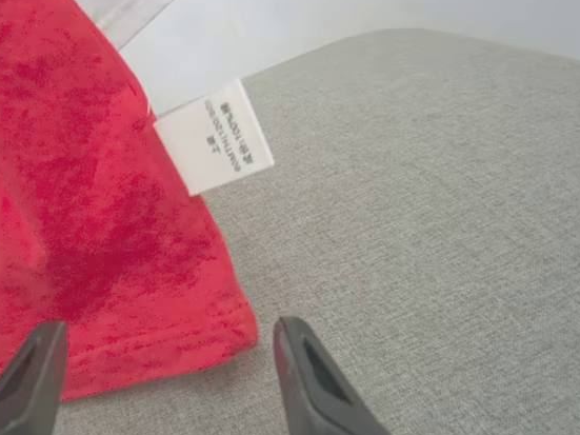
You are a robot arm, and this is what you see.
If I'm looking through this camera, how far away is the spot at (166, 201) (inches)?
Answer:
6.6
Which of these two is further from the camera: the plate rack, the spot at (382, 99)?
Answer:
not in the image
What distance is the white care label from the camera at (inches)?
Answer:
6.3
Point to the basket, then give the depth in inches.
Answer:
not in this picture
